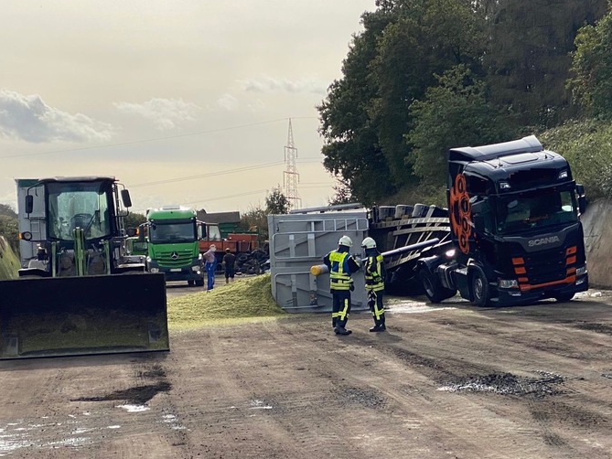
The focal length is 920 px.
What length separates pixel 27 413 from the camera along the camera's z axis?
32.3ft

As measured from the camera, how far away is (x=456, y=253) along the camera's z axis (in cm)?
2232

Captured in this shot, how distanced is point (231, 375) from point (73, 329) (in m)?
3.80

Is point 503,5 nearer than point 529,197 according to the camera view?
No

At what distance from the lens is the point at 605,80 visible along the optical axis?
34.7m

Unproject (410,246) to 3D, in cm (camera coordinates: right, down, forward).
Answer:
(274, 45, 2420)

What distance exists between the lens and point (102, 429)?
8888mm

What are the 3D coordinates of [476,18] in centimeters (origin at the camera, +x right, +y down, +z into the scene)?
(918, -1138, 4960)

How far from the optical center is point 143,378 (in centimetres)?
1201

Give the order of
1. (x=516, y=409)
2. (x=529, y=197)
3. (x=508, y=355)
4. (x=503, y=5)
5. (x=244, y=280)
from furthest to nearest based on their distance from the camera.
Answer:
(x=503, y=5) > (x=244, y=280) > (x=529, y=197) > (x=508, y=355) > (x=516, y=409)

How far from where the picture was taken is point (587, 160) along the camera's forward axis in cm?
2820

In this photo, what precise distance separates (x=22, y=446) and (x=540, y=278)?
1359 centimetres

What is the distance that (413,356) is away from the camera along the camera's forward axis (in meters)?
12.9

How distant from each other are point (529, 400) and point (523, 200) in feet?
35.4

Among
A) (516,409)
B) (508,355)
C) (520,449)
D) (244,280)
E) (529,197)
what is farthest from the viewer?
(244,280)

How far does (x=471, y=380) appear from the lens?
10636 millimetres

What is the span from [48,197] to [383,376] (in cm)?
950

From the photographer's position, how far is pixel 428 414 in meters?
8.93

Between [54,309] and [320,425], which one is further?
[54,309]

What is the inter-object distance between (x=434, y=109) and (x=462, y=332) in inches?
1057

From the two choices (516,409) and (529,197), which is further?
(529,197)

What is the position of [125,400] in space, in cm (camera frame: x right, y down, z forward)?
(-204, 194, 1042)

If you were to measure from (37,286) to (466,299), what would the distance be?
11.1 m
